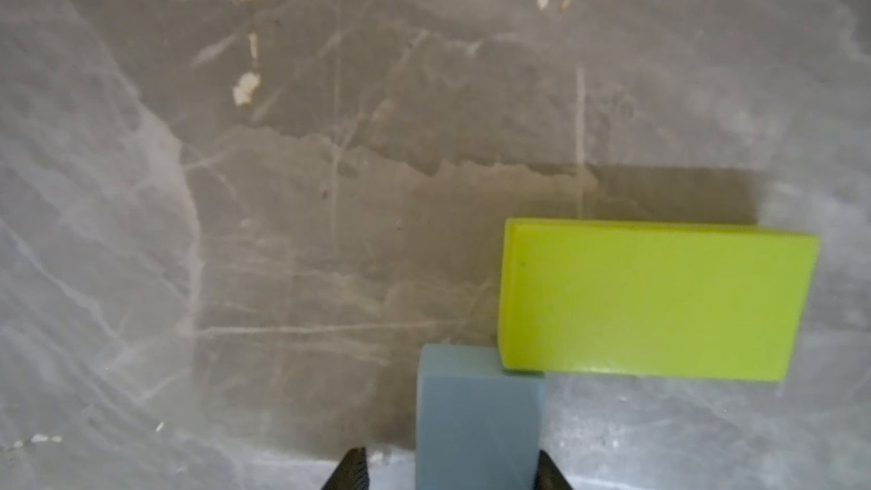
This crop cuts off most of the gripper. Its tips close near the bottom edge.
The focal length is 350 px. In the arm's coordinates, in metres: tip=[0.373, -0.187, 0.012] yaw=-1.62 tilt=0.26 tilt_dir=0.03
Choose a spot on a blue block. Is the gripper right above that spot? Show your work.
Blue block: pixel (480, 404)
Spot straight below the gripper: (439, 470)
Offset right in the picture ≈ 0.010 m
Offset up in the picture ≈ 0.026 m
Picture right, in the arm's axes = (cos(yaw), sin(yaw)) = (cos(-1.62), sin(-1.62)) = (-0.049, -0.999)
Picture up, in the arm's axes = (-sin(yaw), cos(yaw)) = (0.999, -0.049)
Move = offset right × picture right + offset up × picture up = 0.010 × (-0.049, -0.999) + 0.026 × (0.999, -0.049) = (0.025, -0.011) m
Target = tip + move = (0.373, -0.187) + (0.025, -0.011) = (0.398, -0.198) m
Distance to move = √(0.025² + (-0.011)²) = 0.027 m
Lined up (within 0.02 m)? 0.027 ≥ 0.02, so no
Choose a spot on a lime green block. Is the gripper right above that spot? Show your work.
Lime green block: pixel (678, 300)
Spot straight below the gripper: (439, 470)
Offset right in the picture ≈ 0.050 m
Offset up in the picture ≈ 0.049 m
Picture right, in the arm's axes = (cos(yaw), sin(yaw)) = (cos(-1.62), sin(-1.62)) = (-0.049, -0.999)
Picture up, in the arm's axes = (-sin(yaw), cos(yaw)) = (0.999, -0.049)
Move = offset right × picture right + offset up × picture up = 0.050 × (-0.049, -0.999) + 0.049 × (0.999, -0.049) = (0.047, -0.052) m
Target = tip + move = (0.373, -0.187) + (0.047, -0.052) = (0.420, -0.239) m
Distance to move = √(0.047² + (-0.052)²) = 0.070 m
Lined up (within 0.02 m)? 0.070 ≥ 0.02, so no
